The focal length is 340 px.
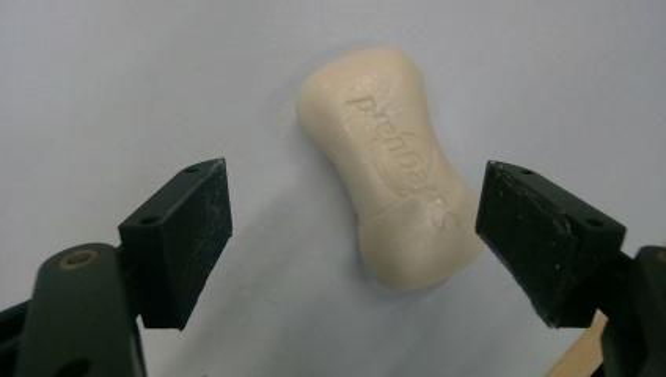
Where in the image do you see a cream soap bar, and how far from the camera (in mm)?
(396, 165), 123 mm

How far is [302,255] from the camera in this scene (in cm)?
14.9

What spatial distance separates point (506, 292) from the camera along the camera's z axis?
0.509ft

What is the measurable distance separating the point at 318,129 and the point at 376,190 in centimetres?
3.2

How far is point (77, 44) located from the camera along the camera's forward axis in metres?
0.149

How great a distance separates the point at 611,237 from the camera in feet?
0.222

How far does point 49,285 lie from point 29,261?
110mm

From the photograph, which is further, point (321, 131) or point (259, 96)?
point (259, 96)

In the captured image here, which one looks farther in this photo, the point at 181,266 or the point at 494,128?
the point at 494,128

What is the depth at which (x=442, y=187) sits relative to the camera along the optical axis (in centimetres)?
12.4

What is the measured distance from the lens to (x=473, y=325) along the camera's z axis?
0.501 feet

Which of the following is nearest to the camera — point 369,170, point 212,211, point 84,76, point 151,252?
point 151,252

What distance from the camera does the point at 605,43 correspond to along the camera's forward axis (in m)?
0.169

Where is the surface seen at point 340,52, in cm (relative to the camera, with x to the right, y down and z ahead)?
(0.3, -6.3, 15.8)

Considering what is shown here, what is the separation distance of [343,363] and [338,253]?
47 millimetres

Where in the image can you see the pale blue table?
(118, 77)

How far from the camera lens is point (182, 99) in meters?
0.150

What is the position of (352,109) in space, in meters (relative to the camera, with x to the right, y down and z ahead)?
(0.007, -0.029, 0.124)

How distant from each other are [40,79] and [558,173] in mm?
238
